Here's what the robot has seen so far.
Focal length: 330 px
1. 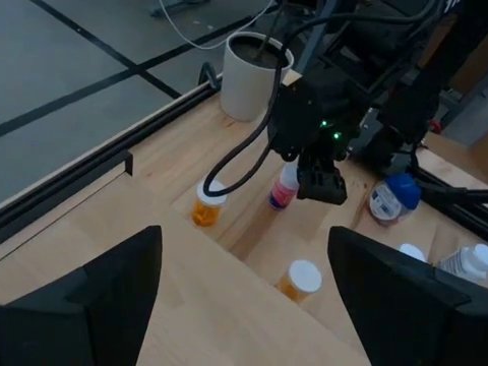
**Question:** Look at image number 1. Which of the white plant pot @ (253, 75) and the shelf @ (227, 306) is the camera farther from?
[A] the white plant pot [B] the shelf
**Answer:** A

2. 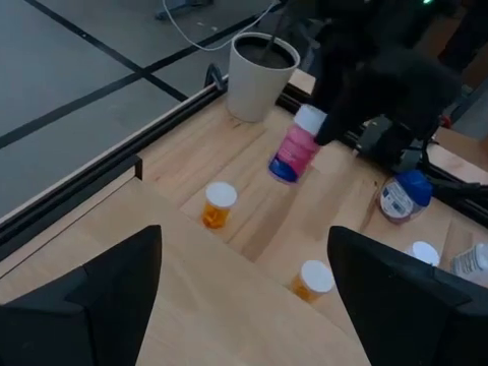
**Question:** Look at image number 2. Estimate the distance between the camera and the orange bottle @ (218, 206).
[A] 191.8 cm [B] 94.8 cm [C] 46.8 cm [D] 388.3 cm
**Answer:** C

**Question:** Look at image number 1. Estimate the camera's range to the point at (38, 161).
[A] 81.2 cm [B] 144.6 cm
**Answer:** B

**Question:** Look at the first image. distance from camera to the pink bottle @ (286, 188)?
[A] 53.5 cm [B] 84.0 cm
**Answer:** A

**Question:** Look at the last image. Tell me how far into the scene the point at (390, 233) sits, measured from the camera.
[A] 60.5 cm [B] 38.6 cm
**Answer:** A

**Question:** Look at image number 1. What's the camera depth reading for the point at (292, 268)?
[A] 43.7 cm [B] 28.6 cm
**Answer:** A

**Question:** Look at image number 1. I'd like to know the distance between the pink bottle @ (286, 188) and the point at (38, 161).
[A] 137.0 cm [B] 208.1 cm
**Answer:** A

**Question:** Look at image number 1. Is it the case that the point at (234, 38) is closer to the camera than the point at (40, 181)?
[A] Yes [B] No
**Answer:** B

